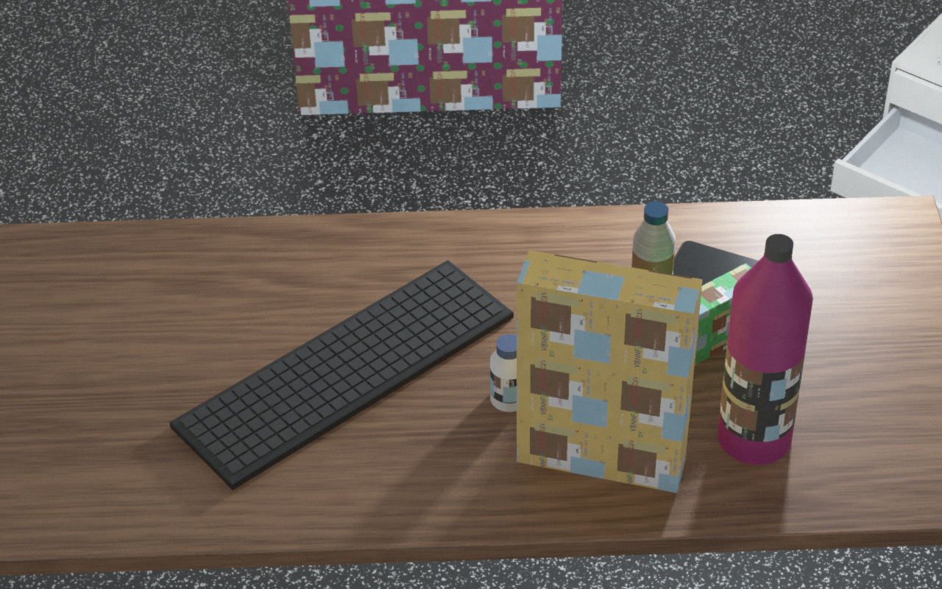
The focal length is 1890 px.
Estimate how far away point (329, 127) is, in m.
4.128
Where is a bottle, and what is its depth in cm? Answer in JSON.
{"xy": [504, 374], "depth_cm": 224.2}
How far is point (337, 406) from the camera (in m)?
2.275
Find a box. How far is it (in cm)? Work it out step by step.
Location: (605, 369)
Opposite edges: (516, 363), (692, 380)
Span in pixels = √((692 - 516)² + (380 - 363)²) = 177 px
True span ≈ 19.8 cm
Depth = focal length · true span / span in pixels = 1890 · 19.8 / 177 = 211.4 cm
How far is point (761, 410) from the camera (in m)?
2.155
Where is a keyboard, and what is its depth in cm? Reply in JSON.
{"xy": [339, 373], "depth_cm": 231.4}
